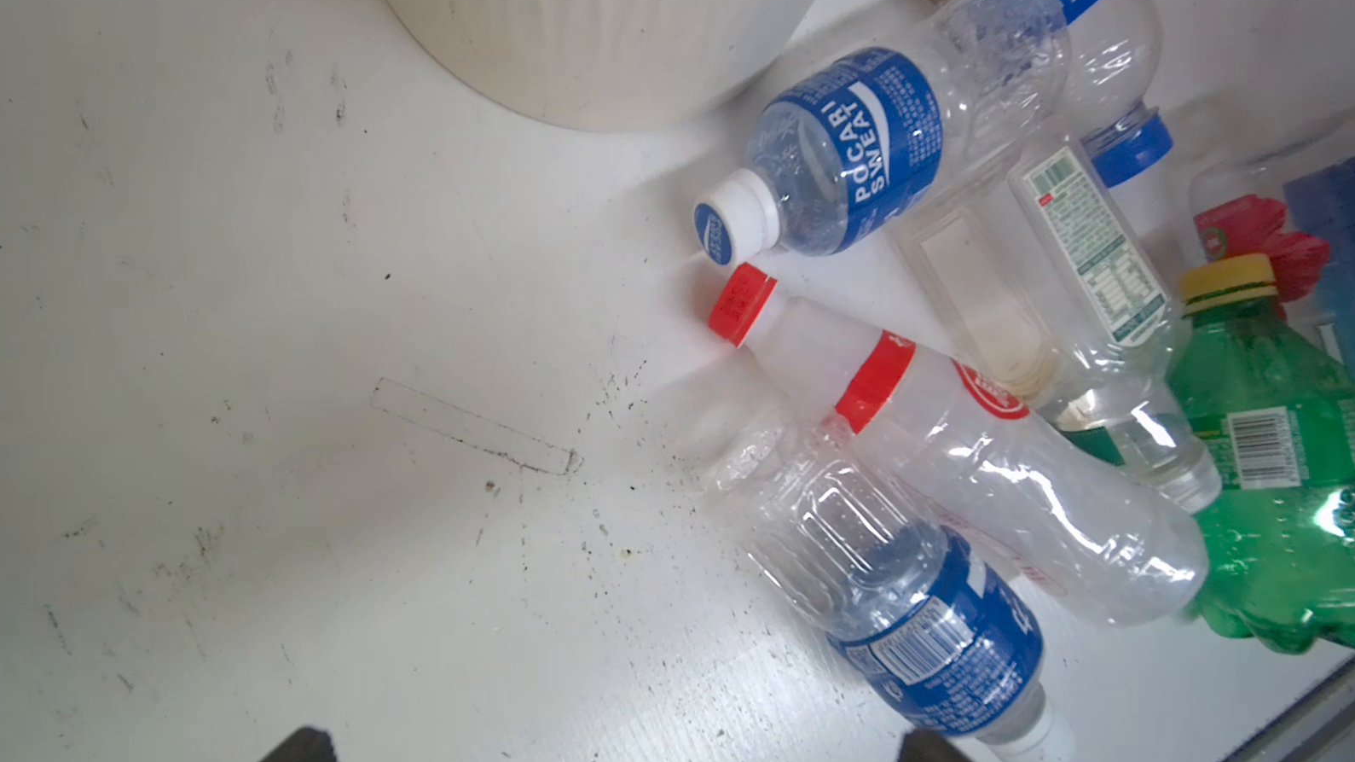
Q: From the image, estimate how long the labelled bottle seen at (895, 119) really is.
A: around 16.7 cm
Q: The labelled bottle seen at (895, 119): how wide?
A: around 5.7 cm
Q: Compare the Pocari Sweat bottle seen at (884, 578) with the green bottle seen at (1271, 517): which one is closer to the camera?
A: the Pocari Sweat bottle
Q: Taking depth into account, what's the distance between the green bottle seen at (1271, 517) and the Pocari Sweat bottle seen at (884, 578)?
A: around 18.5 cm
